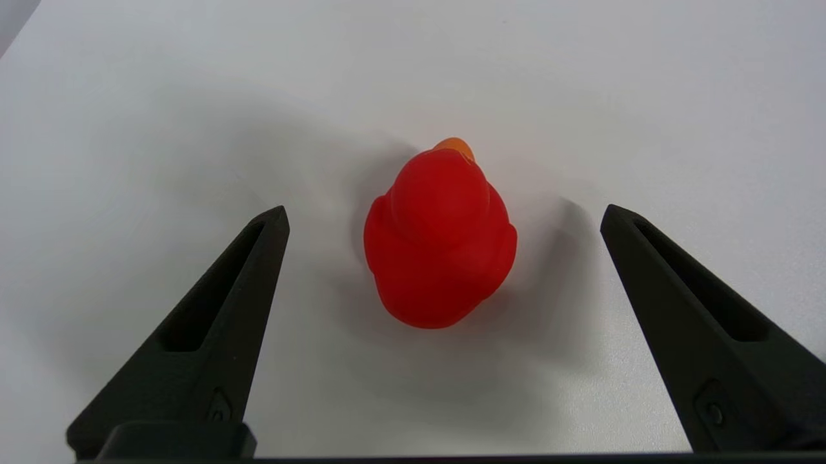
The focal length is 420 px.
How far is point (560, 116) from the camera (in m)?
0.145
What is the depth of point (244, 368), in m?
0.088
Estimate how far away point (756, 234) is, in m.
0.129
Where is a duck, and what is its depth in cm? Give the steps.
Pixel: (440, 242)
Edge pixels: (395, 178), (476, 306)
Apparent span = √((476 - 395)² + (306 - 178)²) = 151 px
True span ≈ 4.4 cm
Depth = focal length · true span / apparent span = 420 · 4.4 / 151 = 12.2 cm
